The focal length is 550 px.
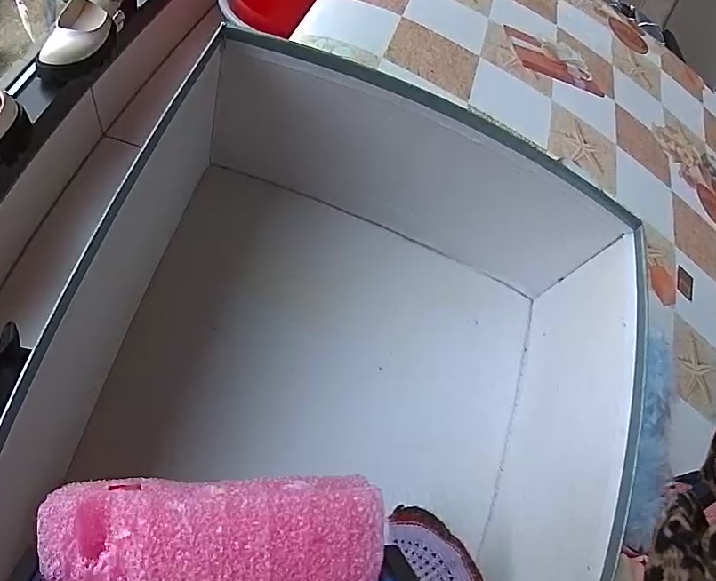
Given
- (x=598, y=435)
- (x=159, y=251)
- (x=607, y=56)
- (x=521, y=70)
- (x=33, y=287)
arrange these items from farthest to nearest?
(x=33, y=287)
(x=607, y=56)
(x=521, y=70)
(x=159, y=251)
(x=598, y=435)

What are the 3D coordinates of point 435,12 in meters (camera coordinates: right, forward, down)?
(0.077, 0.412, -0.231)

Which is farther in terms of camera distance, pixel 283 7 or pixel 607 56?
pixel 283 7

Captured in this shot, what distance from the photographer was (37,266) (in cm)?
76.0

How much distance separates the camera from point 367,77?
0.711 feet

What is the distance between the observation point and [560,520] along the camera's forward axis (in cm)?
20.2

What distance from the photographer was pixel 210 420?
0.230 meters

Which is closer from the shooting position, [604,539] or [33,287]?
[604,539]

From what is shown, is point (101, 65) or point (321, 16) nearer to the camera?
point (321, 16)

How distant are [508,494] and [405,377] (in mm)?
78

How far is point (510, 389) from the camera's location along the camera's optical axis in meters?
0.287

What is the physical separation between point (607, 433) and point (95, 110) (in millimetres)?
908

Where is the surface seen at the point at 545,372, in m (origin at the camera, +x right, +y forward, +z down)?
(0.099, 0.272, 0.037)

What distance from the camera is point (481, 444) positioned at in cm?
26.9

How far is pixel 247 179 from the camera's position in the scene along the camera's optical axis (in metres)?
0.288

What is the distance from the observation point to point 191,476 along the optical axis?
0.711 ft

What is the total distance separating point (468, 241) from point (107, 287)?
0.614ft

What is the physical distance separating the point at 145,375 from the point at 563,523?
19.3 centimetres

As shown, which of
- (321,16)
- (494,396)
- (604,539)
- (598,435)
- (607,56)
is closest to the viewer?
(604,539)

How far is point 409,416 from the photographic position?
261 millimetres

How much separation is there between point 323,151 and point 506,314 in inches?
5.26

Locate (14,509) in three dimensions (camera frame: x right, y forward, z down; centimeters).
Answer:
(-10.9, 14.0, 6.8)

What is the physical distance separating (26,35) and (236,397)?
81.64 inches
